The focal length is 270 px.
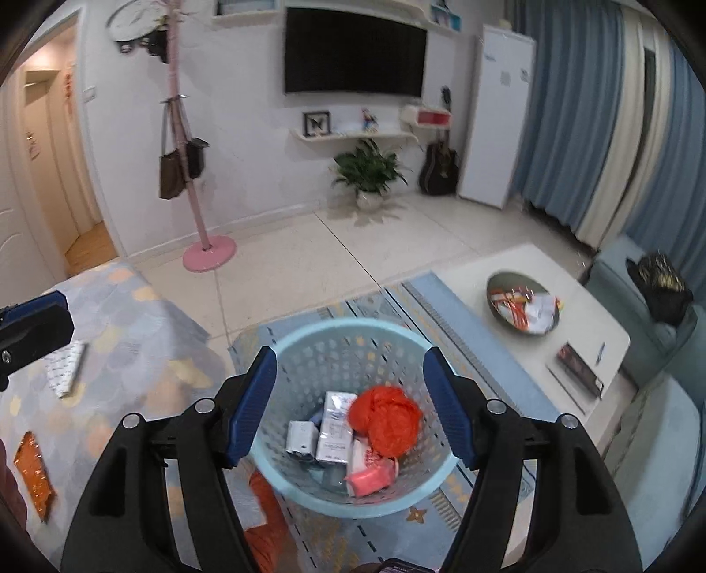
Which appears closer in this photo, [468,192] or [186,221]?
[186,221]

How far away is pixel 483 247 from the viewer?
1739mm

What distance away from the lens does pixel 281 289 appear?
1.367m

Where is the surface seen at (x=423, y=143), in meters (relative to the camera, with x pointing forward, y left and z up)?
(2.036, -0.605, 1.228)

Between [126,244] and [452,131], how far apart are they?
2805 mm

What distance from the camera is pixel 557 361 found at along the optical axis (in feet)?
1.990

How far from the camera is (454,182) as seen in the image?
2.298 m

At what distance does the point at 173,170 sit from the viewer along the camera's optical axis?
1080 millimetres

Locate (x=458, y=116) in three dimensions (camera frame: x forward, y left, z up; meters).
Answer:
(1.981, -0.960, 1.547)

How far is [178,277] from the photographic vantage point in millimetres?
1403

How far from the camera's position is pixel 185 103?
1078mm

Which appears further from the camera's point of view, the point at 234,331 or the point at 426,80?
the point at 426,80

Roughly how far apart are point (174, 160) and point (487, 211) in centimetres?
242.6

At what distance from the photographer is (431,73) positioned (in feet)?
5.319

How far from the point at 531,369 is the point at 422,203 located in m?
1.829

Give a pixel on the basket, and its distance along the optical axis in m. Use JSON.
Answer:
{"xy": [282, 481], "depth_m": 0.221}

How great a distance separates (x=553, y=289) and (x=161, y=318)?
1.146m

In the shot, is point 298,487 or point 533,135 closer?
point 298,487
